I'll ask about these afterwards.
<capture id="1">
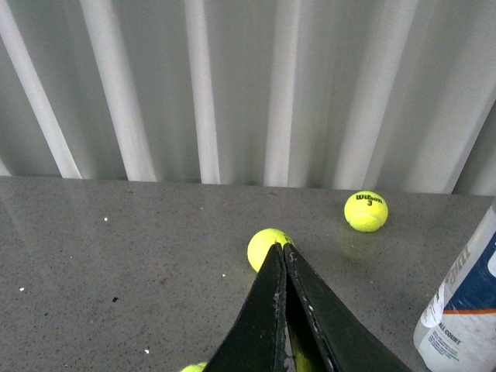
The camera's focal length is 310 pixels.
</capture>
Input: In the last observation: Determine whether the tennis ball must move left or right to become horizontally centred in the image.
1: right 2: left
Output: 2
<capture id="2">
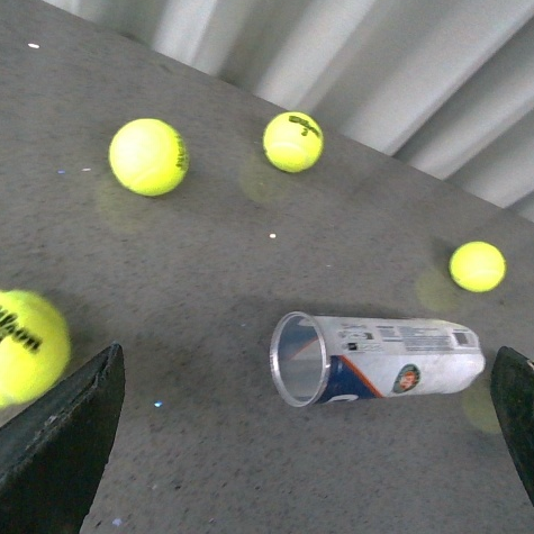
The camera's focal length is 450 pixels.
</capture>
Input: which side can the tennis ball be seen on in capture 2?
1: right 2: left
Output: 2
